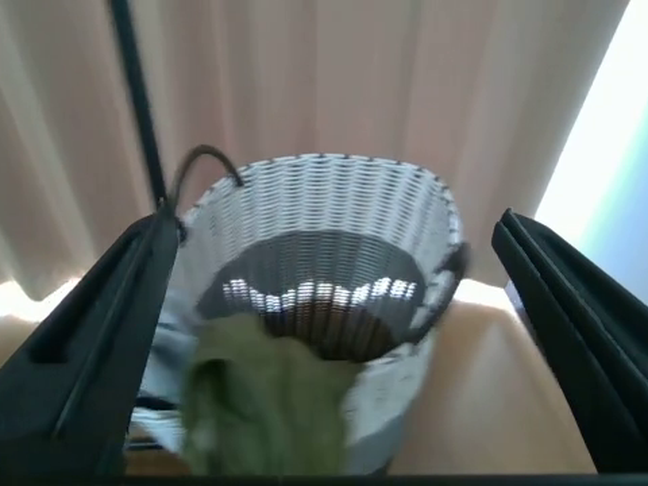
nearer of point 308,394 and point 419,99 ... point 308,394
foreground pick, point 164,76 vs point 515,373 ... point 164,76
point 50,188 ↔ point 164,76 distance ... 31.0cm
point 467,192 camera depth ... 92.9cm
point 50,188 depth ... 79.1cm
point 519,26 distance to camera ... 73.3cm
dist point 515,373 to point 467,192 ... 37.2cm
